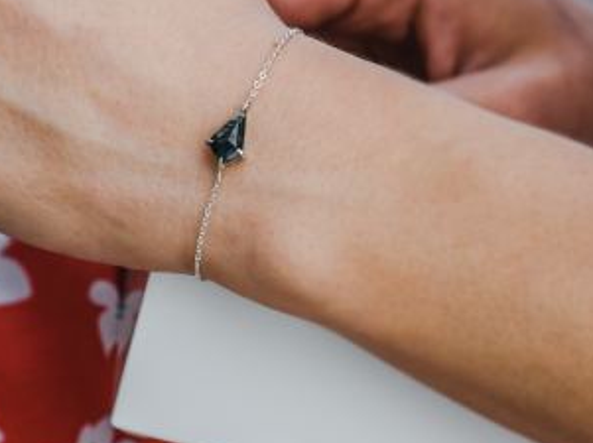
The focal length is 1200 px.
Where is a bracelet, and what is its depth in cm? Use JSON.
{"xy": [233, 144], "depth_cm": 24.7}
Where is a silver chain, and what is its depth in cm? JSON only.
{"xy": [221, 164], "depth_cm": 24.9}
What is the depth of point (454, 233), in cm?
23.9
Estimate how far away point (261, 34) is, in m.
0.26
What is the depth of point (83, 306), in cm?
28.9
